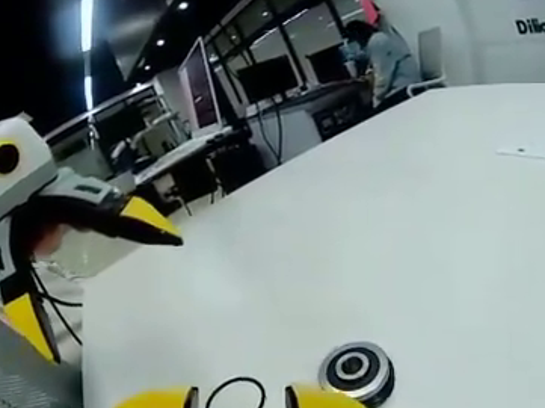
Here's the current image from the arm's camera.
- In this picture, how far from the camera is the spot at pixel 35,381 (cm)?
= 20.0
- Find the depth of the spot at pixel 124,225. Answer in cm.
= 20.1
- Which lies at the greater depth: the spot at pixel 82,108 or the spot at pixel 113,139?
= spot at pixel 82,108
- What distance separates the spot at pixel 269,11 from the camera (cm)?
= 372.7
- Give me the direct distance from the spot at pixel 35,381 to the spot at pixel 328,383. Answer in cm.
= 26.2
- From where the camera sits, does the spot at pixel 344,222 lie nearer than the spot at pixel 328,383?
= no
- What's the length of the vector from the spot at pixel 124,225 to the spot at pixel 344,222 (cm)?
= 24.5
